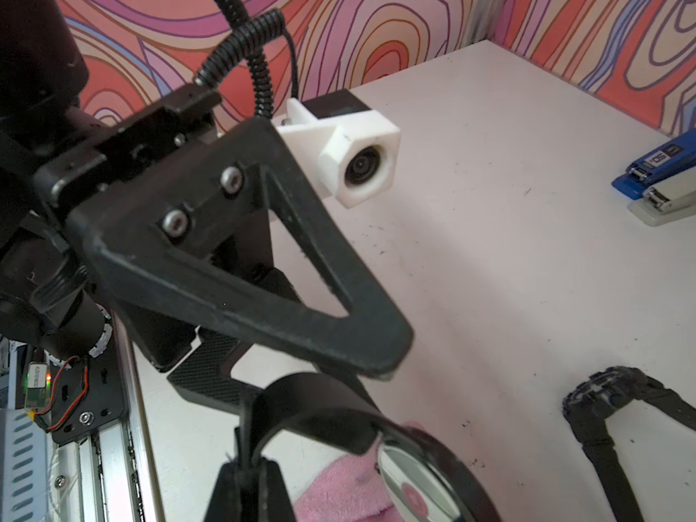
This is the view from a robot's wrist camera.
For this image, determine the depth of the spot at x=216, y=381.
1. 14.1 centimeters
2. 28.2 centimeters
1

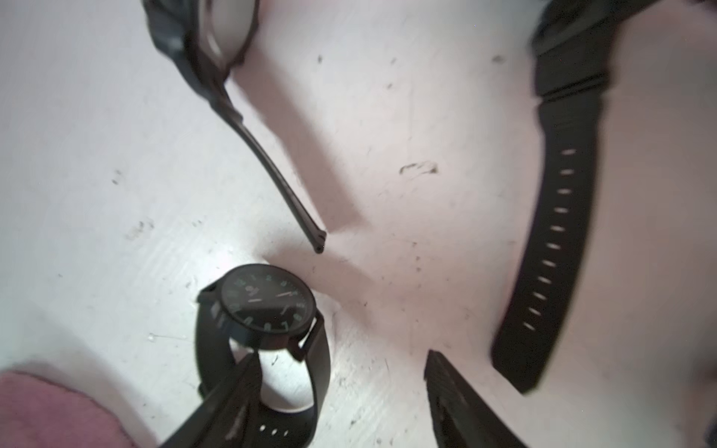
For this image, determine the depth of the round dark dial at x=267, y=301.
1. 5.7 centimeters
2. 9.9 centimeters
2

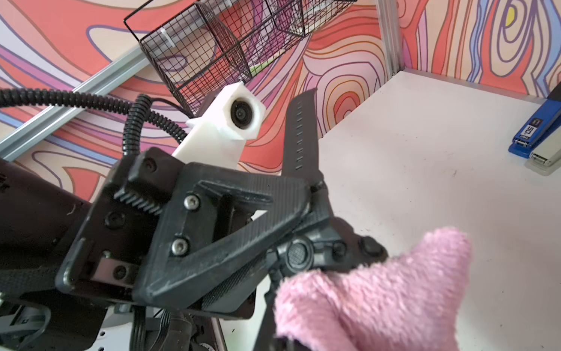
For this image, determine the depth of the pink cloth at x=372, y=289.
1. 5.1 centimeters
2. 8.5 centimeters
2

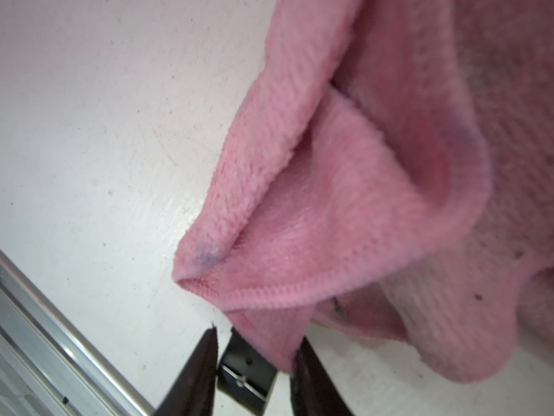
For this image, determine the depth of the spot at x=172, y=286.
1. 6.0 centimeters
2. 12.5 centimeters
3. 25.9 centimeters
2

